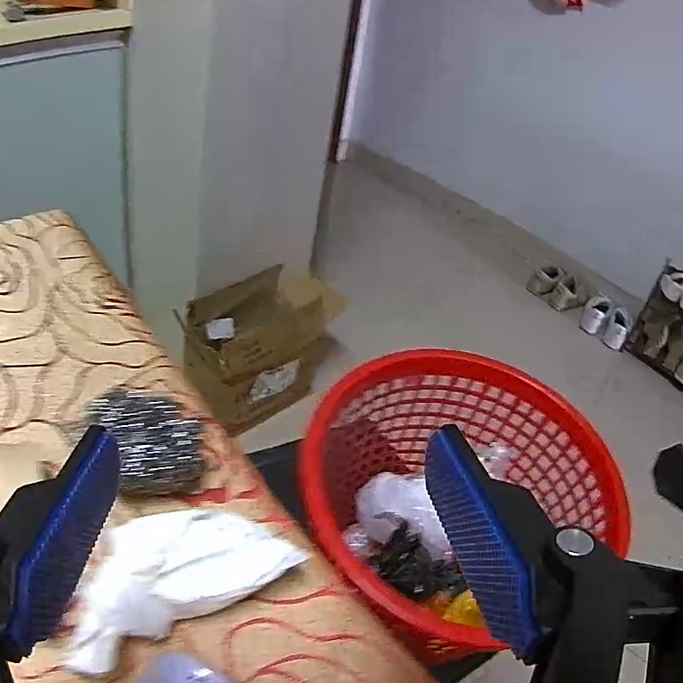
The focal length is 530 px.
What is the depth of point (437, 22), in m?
1.84
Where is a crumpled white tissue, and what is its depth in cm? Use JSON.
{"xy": [183, 571], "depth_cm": 18.4}
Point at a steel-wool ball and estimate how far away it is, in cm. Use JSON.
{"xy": [144, 441], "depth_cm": 21.7}
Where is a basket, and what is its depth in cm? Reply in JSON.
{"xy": [441, 364], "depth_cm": 35.0}
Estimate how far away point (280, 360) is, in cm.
107.5
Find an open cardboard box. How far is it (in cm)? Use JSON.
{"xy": [252, 334], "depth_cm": 99.0}
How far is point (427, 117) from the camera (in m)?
2.07
